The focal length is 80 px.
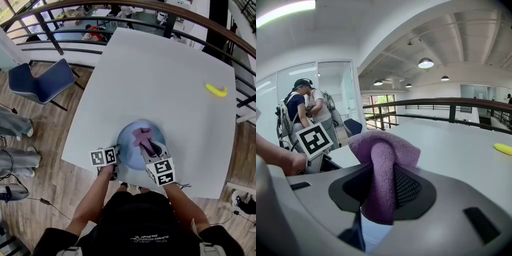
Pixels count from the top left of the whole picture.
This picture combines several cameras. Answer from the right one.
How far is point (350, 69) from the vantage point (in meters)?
1.80

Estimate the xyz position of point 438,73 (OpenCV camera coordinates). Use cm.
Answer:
(395.1, -399.0, 405.3)

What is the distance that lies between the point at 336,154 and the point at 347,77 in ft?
8.05

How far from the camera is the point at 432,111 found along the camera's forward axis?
5.60m

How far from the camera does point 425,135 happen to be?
1.506ft

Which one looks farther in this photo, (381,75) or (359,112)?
(381,75)

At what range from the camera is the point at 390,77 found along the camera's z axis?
4330mm

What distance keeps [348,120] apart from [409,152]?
1.22m

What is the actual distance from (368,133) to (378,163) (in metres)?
0.04

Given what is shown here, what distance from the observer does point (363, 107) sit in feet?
7.38

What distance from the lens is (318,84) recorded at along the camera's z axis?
57.28 inches

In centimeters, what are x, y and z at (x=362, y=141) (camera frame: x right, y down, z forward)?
(-3.1, 1.9, 10.4)

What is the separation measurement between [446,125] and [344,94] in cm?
268.0

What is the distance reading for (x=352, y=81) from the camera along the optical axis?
1.91m

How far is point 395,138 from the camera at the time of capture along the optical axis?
0.11 m

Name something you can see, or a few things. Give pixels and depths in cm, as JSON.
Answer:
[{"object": "purple cloth", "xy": [383, 155], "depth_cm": 9.7}]

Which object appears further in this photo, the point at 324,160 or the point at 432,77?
the point at 432,77

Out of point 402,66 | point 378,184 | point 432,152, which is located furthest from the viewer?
point 402,66
